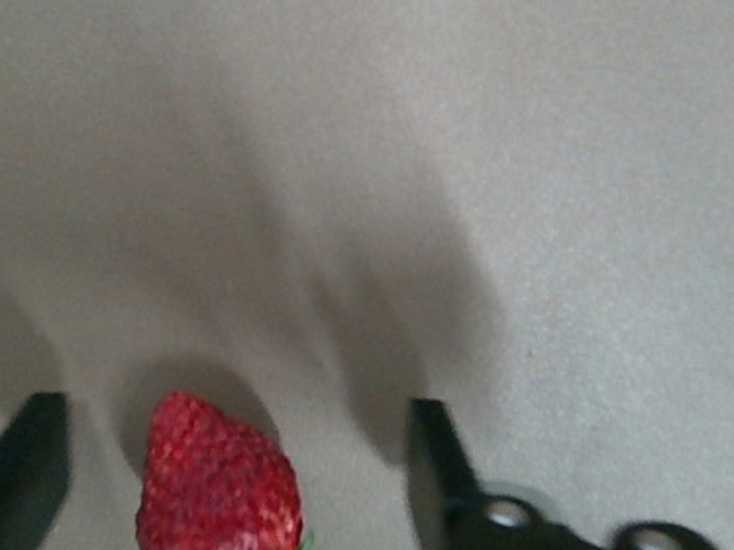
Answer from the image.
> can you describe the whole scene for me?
a red strawberry is at the bottom of the view, partly cut off by the edge, with a dark gripper finger on either side of it. the rest is a plain grey-beige surface with soft shadows falling across it.
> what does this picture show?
a red strawberry sits between two dark gripper fingers over a plain greyish surface.
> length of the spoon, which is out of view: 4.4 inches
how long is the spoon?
4.4 inches
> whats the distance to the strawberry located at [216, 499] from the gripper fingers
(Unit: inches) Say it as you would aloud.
One inch.
